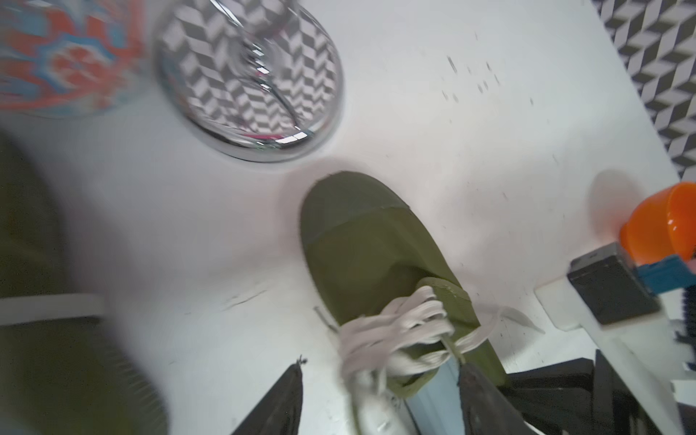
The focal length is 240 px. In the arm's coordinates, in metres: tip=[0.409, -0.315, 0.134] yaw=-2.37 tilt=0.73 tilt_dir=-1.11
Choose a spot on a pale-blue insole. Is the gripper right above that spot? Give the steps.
Pale-blue insole: at (433, 392)
Where the gripper would land: (326, 323)
Offset right in the picture ~ 0.087 m
Offset up in the picture ~ -0.053 m
Picture right, in the arm's axes = (cos(yaw), sin(yaw)) = (cos(-2.37), sin(-2.37)) = (-0.717, -0.697)
Picture up, in the arm's axes = (-sin(yaw), cos(yaw)) = (0.697, -0.717)
Move = offset right * picture right + offset up * picture up = 0.087 * (-0.717, -0.697) + (-0.053) * (0.697, -0.717) = (-0.099, -0.023) m
Target = tip + move = (0.409, -0.315) + (-0.099, -0.023) = (0.310, -0.338) m
Length of the move = sqrt((-0.099)**2 + (-0.023)**2) = 0.102 m
Lined up (within 0.02 m)? 0.102 >= 0.02, so no
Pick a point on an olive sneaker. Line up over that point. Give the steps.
Olive sneaker: at (369, 244)
Where the gripper would land: (326, 323)
Offset right in the picture ~ 0.025 m
Offset up in the picture ~ 0.057 m
Picture right, in the arm's axes = (cos(yaw), sin(yaw)) = (cos(-2.37), sin(-2.37)) = (-0.717, -0.697)
Picture up, in the arm's axes = (-sin(yaw), cos(yaw)) = (0.697, -0.717)
Move = offset right * picture right + offset up * picture up = 0.025 * (-0.717, -0.697) + 0.057 * (0.697, -0.717) = (0.022, -0.058) m
Target = tip + move = (0.409, -0.315) + (0.022, -0.058) = (0.431, -0.373) m
Length of the move = sqrt(0.022**2 + (-0.058)**2) = 0.062 m
Lined up before moving (within 0.02 m)? 0.062 >= 0.02, so no
